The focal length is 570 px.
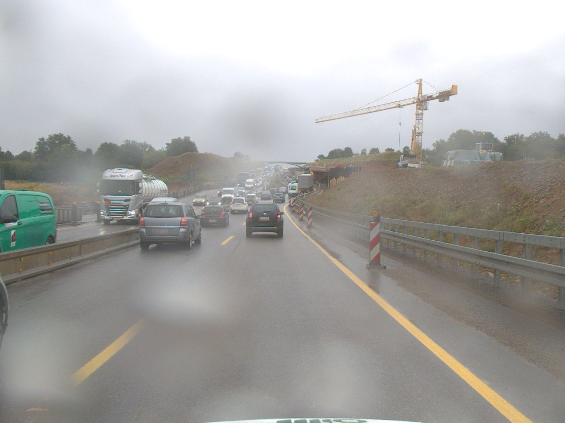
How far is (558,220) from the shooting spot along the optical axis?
71.5 feet

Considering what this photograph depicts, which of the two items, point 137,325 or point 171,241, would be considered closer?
point 137,325

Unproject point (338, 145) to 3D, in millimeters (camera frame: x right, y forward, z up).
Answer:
(1456, 14958, 1647)

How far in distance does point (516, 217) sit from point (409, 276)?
33.1 feet

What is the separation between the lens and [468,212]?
30.1 metres

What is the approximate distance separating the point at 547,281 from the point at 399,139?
21.4ft

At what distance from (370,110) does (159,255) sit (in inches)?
328

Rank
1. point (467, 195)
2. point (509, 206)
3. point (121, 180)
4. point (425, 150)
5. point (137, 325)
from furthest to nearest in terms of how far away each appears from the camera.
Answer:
point (121, 180)
point (467, 195)
point (509, 206)
point (425, 150)
point (137, 325)

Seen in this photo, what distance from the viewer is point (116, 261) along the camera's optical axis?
52.8 feet

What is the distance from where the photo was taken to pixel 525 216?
2358cm

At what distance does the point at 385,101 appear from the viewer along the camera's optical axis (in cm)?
1467

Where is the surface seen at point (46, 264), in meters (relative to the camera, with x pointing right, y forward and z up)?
(-5.33, 12.95, -1.15)

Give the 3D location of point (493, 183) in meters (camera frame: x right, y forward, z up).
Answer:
(12.27, 32.95, 1.57)

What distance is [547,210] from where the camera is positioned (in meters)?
23.8

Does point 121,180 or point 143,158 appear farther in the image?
point 121,180

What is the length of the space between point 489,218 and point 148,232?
54.6 ft

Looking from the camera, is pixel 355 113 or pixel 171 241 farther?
pixel 171 241

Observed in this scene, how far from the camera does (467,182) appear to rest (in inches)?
1506

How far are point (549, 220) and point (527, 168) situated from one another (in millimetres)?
10594

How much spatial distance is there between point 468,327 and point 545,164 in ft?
83.4

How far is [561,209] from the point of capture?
2257 cm

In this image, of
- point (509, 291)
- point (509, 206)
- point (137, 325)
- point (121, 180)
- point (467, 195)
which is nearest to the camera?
point (137, 325)

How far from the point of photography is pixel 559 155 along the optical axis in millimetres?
28790
